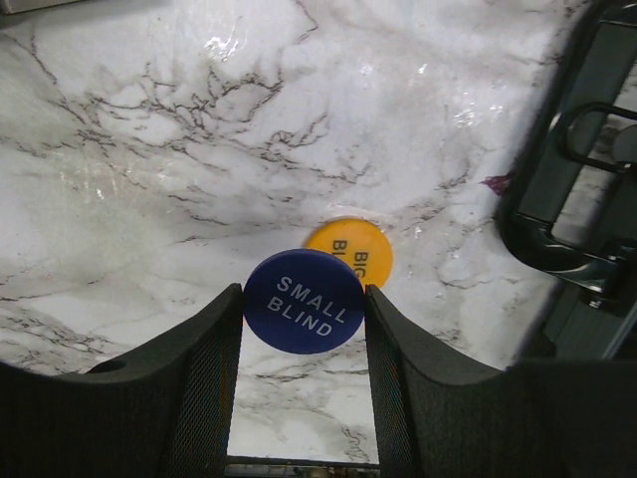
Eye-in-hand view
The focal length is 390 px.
### Tell me the distance between the spot at <165, 38> and the spot at <329, 367>.
A) 27.6 cm
B) 18.8 cm
B)

### Between the spot at <194, 381> and the spot at <364, 407>, what's the distance?
A) 29.4 cm
B) 12.7 cm
C) 19.3 cm
C)

### the depth at the spot at <597, 119>?
A) 28.9 cm
B) 10.7 cm
C) 17.6 cm
D) 47.5 cm
C)

